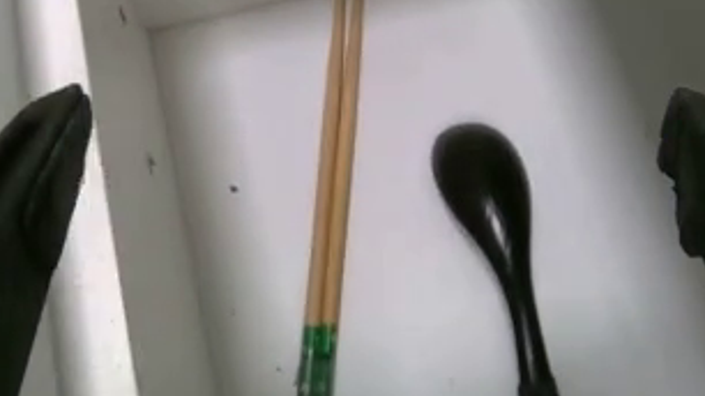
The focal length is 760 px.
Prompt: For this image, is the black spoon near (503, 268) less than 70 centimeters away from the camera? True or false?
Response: true

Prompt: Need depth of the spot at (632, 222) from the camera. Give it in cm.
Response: ~32.8 centimeters

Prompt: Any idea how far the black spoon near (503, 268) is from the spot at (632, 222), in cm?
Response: ~6.3 centimeters

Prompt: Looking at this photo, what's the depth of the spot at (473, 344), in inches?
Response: ~12.4 inches

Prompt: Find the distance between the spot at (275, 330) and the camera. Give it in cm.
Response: ~31.8 centimeters

